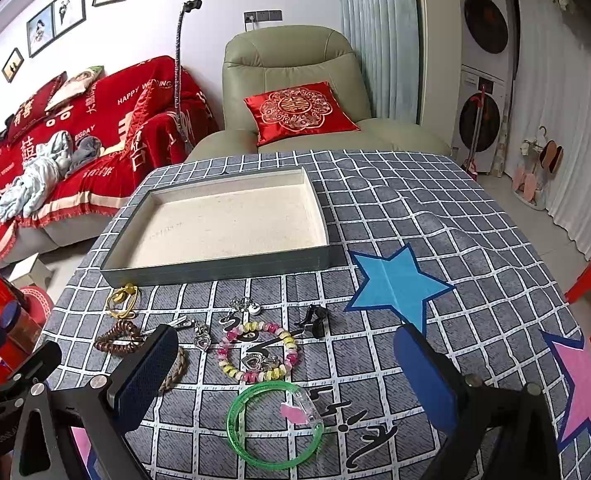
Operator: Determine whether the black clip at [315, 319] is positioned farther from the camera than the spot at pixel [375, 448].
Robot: Yes
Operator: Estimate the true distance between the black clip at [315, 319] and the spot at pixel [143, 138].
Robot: ~38.4 in
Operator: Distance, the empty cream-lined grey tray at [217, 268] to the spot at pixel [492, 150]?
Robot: Just about 91.0 in.
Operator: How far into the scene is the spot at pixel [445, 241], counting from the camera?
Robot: Approximately 12.2 in.
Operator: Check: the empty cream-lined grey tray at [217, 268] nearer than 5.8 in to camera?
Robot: No
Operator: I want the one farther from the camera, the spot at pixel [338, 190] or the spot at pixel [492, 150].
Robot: The spot at pixel [492, 150] is deeper.
